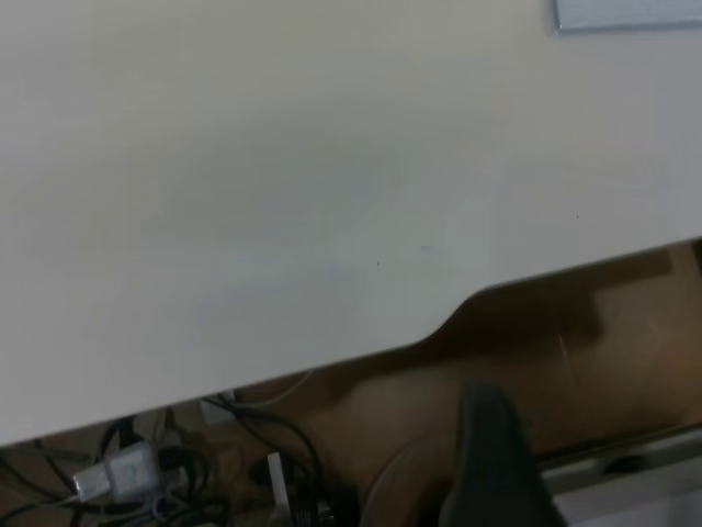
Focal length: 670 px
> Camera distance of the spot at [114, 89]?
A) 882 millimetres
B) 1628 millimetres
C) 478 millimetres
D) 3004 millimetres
C)
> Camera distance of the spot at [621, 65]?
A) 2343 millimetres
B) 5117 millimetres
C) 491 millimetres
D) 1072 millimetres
C)
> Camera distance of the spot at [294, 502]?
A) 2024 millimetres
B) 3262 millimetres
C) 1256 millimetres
C)
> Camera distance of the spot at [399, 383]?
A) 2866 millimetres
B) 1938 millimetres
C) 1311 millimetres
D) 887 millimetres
C)
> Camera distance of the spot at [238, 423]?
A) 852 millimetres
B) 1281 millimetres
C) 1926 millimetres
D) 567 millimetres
B)
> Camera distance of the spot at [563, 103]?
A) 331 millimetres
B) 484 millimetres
B)
